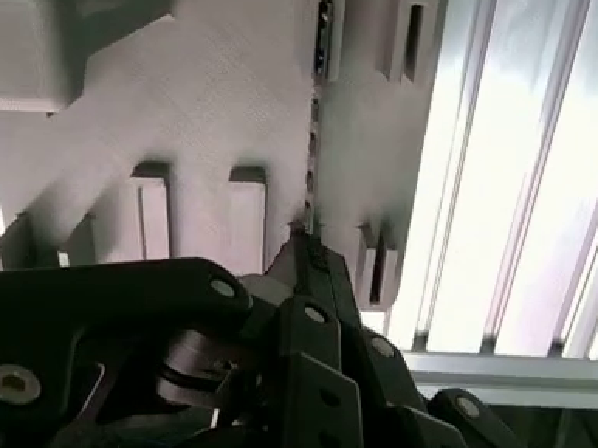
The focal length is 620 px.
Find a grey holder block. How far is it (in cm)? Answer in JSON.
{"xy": [411, 37], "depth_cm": 24.6}
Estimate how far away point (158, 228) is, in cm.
30.4
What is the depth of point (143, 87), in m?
0.28
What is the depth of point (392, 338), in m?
0.35
